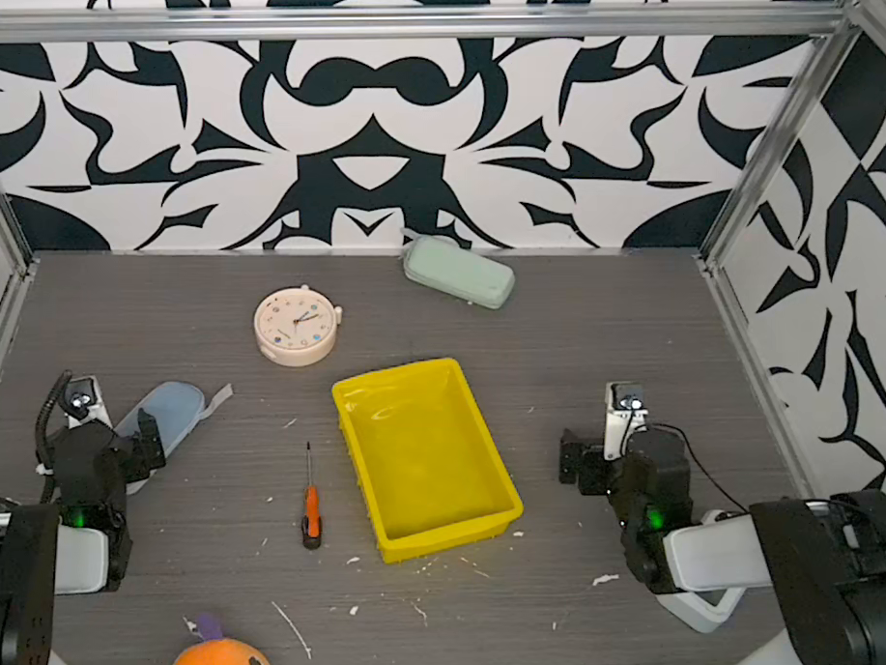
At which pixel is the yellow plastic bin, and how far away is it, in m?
(433, 475), 0.987 m
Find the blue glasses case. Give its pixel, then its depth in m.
(177, 407), 1.018 m
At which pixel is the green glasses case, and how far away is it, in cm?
(438, 264), 119.3 cm
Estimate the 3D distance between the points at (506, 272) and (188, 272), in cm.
52.7
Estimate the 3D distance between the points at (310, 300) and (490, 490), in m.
0.414
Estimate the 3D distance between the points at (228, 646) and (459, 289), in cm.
64.5
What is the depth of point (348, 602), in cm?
87.2
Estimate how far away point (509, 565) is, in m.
0.903
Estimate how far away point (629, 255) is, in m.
1.261
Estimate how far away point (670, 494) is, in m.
0.740
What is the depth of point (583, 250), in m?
1.277
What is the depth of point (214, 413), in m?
1.026
